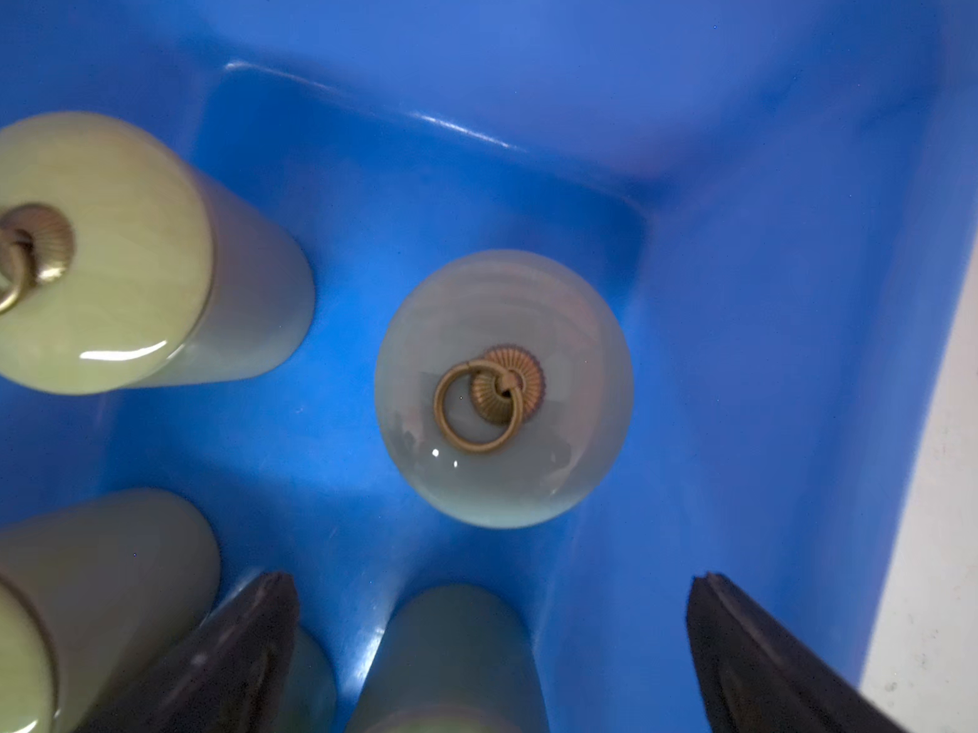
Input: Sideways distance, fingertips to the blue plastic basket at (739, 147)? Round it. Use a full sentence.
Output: The side-to-side move that centers the gripper on the blue plastic basket at (739, 147) is 0.09 meters right.
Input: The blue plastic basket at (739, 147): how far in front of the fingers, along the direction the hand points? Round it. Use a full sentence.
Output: Along the tool axis, the blue plastic basket at (739, 147) sits beyond the tool tip by 0.12 meters.
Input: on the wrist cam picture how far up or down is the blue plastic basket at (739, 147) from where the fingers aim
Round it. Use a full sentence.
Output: According to the wrist camera, the blue plastic basket at (739, 147) sits relative to the claw's center line at 0.08 meters up.
